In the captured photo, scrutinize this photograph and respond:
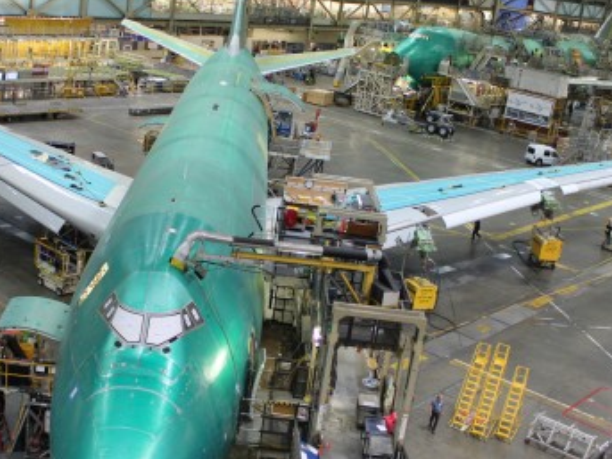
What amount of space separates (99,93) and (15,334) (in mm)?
45466

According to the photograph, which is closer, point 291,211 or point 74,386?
point 74,386

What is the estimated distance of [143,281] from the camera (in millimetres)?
17693

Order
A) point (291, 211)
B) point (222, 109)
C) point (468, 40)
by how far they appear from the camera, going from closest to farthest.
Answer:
point (291, 211) → point (222, 109) → point (468, 40)

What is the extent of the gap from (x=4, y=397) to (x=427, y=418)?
40.8 feet

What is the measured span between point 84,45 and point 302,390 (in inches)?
1923

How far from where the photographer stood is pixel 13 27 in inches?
2404

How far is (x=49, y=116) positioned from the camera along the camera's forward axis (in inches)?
2312

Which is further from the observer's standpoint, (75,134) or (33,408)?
(75,134)

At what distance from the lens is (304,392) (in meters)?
22.4

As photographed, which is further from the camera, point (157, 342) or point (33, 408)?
point (33, 408)

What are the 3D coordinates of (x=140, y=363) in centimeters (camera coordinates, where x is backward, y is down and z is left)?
(-1628, 246, 305)

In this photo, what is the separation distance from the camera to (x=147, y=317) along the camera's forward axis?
16947mm

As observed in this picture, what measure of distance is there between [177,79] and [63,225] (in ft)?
132

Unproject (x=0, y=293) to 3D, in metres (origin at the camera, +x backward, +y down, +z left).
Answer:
(-31.64, 2.30, 10.91)

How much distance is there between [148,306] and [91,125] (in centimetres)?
4295

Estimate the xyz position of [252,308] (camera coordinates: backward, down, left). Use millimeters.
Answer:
(-20864, 1836, 1255)

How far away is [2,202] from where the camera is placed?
41.4m

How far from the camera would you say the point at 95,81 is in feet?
220

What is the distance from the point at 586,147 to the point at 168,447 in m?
54.0

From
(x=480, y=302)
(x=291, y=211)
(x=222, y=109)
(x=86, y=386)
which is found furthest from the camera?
(x=480, y=302)

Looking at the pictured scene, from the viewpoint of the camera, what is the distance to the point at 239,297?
20.2 meters

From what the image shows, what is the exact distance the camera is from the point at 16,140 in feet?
125
